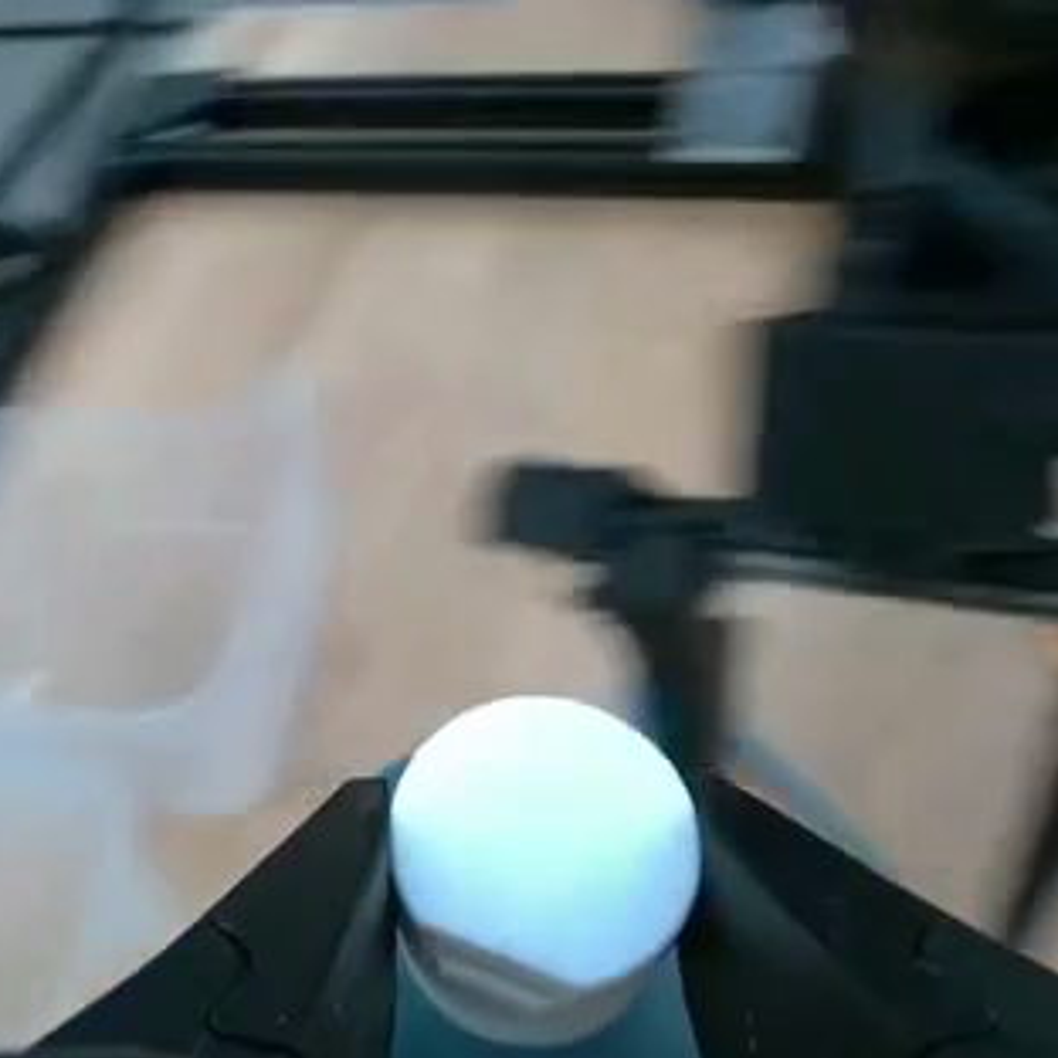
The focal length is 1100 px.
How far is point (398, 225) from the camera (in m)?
0.53
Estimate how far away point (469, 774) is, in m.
0.10
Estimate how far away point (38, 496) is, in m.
0.47
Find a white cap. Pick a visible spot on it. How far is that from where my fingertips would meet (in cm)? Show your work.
Where the fingertips would meet: at (520, 813), depth ≈ 11.0 cm
White cap: at (540, 815), depth ≈ 9.6 cm
Ahead = object depth − fingertip depth = 9.6 − 11.0 = -1.4 cm
Right of the fingertips ≈ 0.1 cm
Down from the fingertips ≈ -0.2 cm
Distance = √(ahead² + right² + down²) = √((-1.4)² + 0.1² + (-0.2)²) = 1.4 cm
